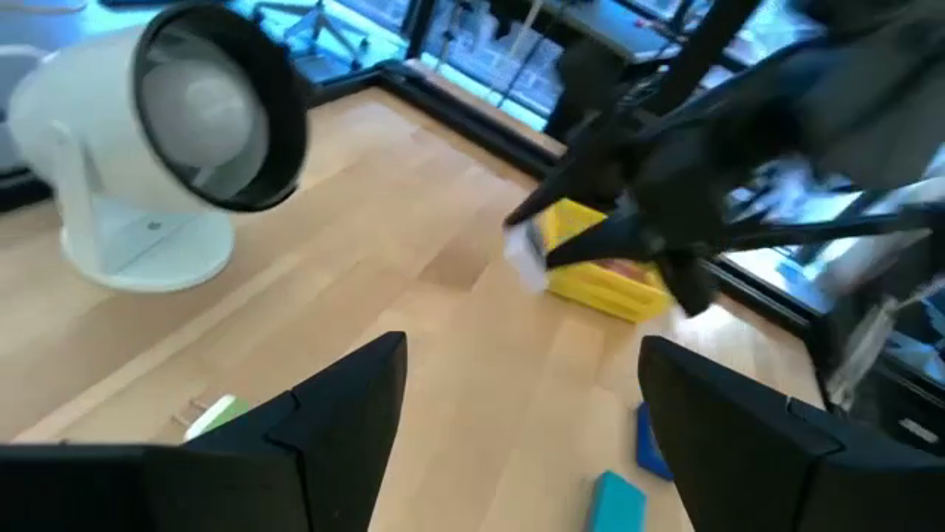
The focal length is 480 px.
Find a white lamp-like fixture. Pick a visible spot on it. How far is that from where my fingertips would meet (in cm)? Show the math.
Where the fingertips would meet: at (521, 354), depth ≈ 11.0 cm
White lamp-like fixture: at (192, 83), depth ≈ 25.5 cm
Ahead = object depth − fingertip depth = 25.5 − 11.0 = 14.5 cm
Right of the fingertips ≈ -16.3 cm
Down from the fingertips ≈ -12.0 cm
Total distance = √(ahead² + right² + down²) = √(14.5² + (-16.3)² + (-12.0)²) = 24.9 cm
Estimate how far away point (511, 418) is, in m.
0.367
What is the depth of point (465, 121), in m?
0.701
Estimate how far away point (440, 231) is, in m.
0.505
